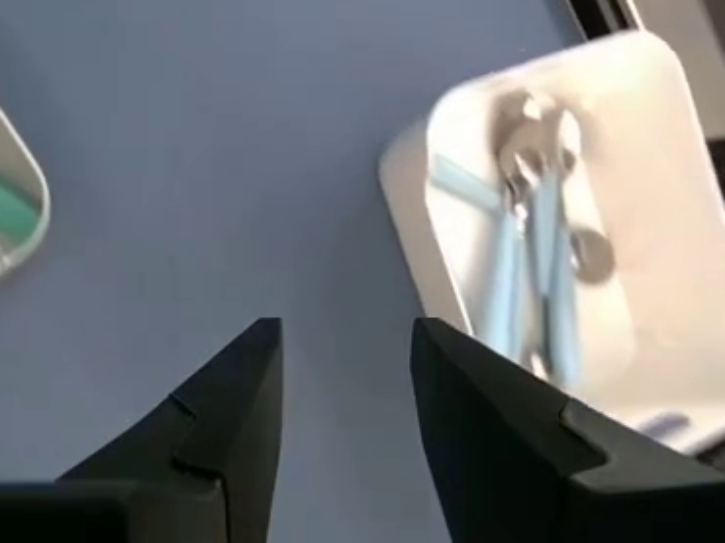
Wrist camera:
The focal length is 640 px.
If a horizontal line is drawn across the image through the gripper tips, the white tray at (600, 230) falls above it.
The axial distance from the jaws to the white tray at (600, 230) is 26.0 centimetres.
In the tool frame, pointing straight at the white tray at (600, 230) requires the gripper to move down.
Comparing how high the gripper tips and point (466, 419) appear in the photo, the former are higher.
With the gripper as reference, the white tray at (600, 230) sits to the right.
